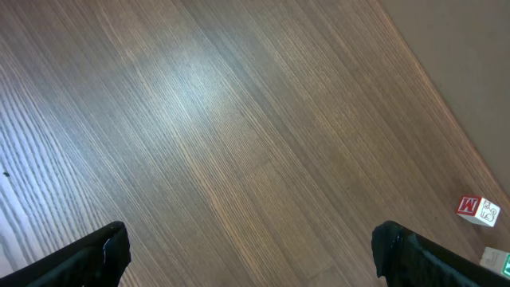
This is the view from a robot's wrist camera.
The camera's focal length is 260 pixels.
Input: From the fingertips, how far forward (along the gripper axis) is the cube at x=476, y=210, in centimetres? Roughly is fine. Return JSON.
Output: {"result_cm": 20}
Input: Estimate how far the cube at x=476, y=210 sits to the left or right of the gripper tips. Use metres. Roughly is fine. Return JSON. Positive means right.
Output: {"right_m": 0.30}
